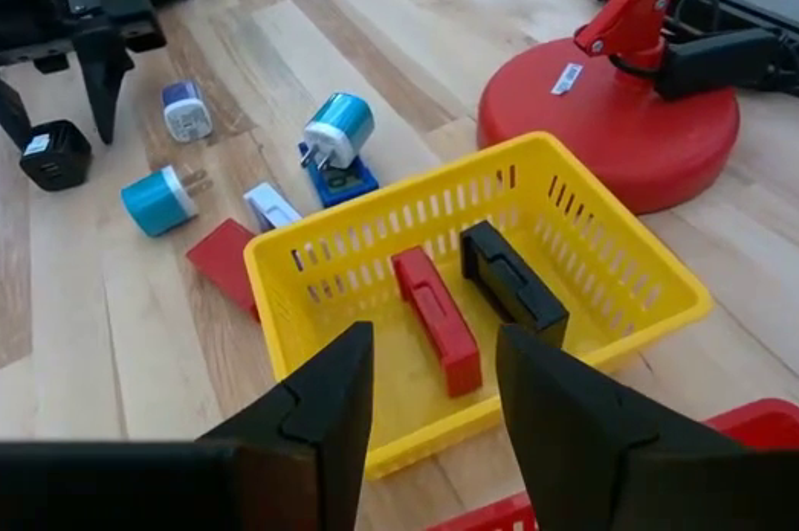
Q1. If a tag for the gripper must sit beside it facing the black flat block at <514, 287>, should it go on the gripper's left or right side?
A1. Right

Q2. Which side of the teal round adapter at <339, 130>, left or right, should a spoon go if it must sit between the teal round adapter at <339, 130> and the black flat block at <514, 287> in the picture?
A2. Right

